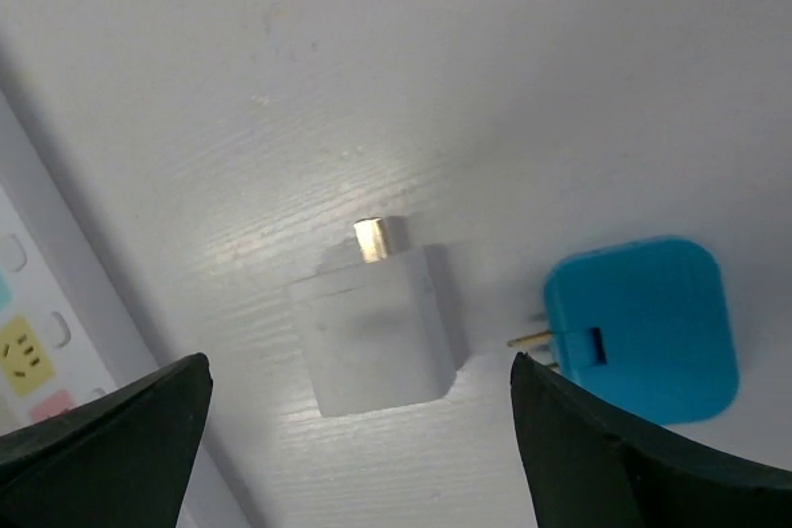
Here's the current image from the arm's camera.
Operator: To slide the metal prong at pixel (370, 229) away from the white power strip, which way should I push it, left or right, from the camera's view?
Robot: Right
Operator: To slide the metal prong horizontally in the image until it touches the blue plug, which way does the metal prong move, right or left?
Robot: Right
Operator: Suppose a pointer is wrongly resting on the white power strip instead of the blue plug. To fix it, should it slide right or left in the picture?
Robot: Right
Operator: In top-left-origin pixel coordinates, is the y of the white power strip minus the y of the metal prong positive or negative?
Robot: Positive
